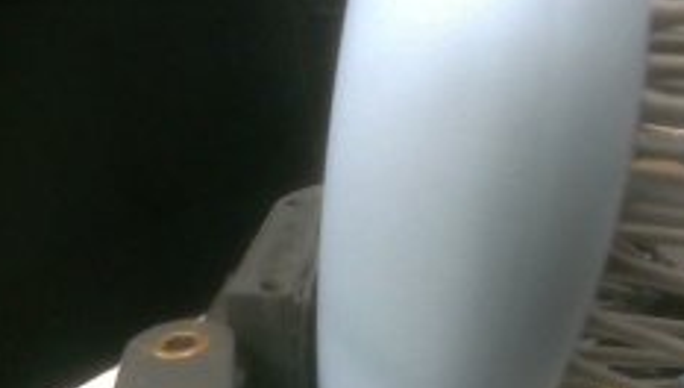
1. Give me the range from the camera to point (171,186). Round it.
Somewhere near 1.4 metres.
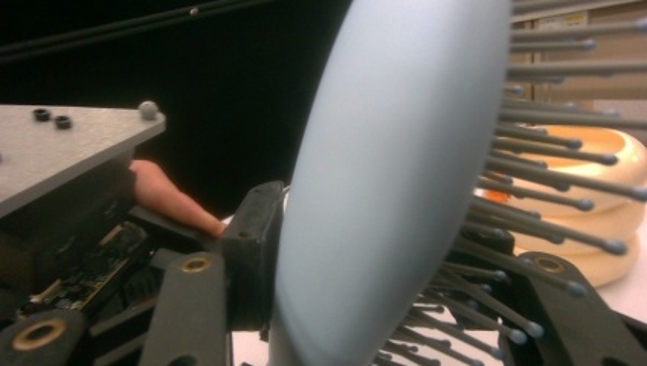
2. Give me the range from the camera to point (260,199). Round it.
Somewhere near 0.1 metres.
